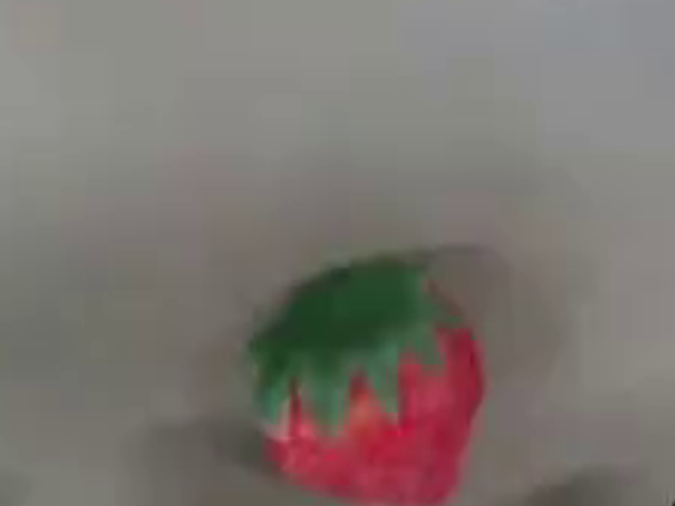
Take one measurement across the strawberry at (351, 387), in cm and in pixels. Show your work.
Actual span ≈ 3.0 cm
Opposite edges: (254, 395), (479, 377)
Apparent span = √((479 − 254)² + (395 − 377)²) = 226 px
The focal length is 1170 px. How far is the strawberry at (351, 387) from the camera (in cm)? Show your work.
Depth = focal length × actual span ÷ apparent span = 1170 × 3.0 ÷ 226 = 15.5 cm
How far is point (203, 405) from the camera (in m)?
0.171
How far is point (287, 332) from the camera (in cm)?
16.2
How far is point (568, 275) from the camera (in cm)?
17.0
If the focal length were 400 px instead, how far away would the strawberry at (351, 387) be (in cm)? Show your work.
Depth = focal length × actual span ÷ apparent span = 400 × 3.0 ÷ 226 = 5.3 cm
